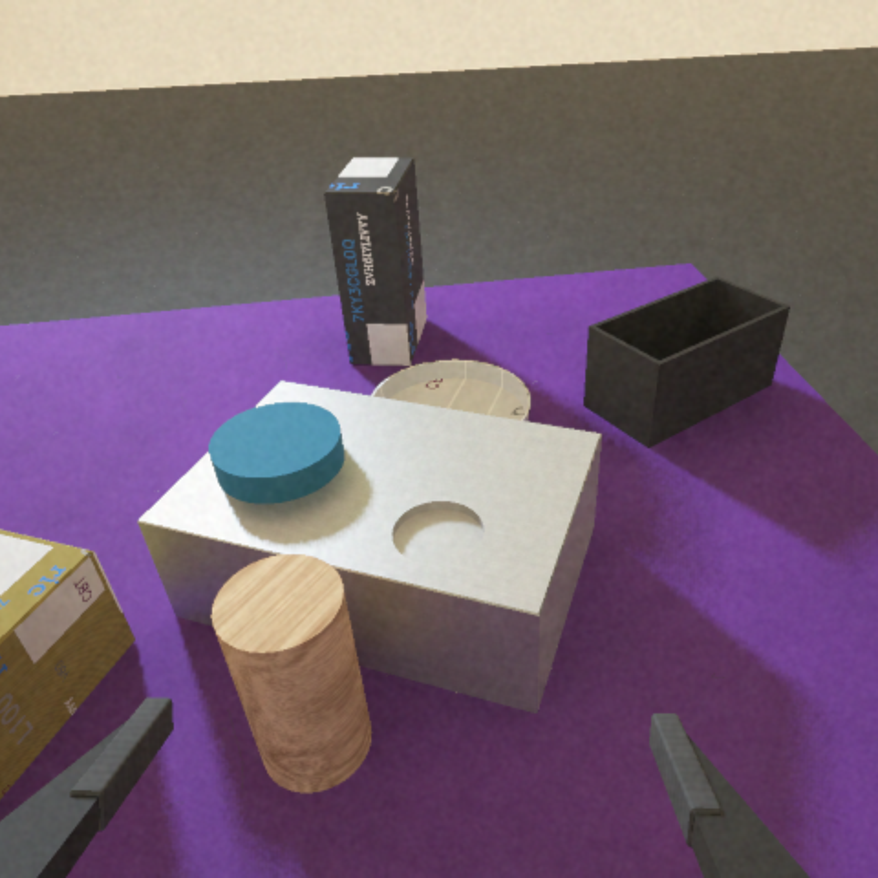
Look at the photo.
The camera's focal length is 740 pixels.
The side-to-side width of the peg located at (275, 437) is 1.7 inches.
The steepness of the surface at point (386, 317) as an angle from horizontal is 90 degrees.
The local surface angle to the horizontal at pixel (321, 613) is 1 degree.
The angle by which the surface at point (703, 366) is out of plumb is 0 degrees.
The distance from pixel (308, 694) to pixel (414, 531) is 2.5 inches.
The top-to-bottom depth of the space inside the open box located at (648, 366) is 1.6 inches.
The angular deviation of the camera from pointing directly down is 54 degrees.
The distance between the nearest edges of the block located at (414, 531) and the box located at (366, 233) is 3.5 inches.
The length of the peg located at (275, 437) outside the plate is 0.4 inches.
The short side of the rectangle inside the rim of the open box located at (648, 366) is 1.5 inches.
